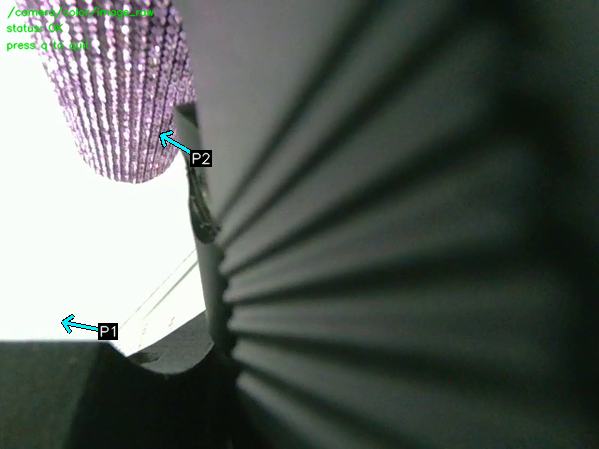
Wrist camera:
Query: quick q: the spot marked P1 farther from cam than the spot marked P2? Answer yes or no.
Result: Yes
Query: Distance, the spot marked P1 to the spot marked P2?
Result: 24.9 centimeters
